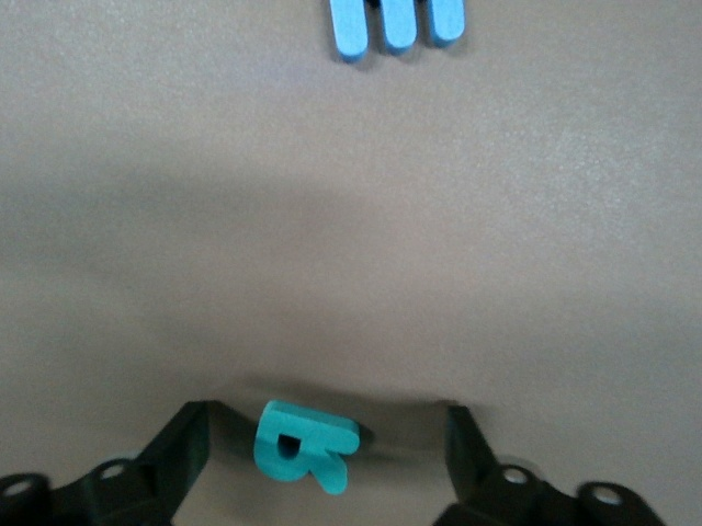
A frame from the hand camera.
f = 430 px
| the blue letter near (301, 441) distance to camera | 13.8 cm |
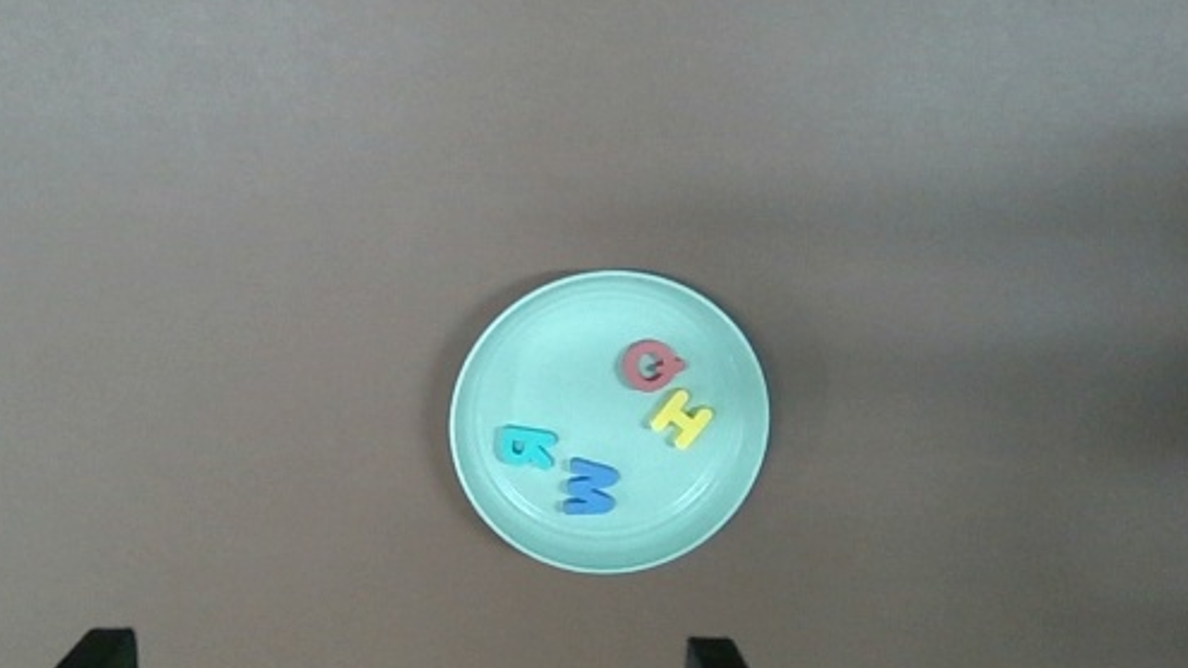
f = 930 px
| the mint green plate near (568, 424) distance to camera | 60.5 cm |
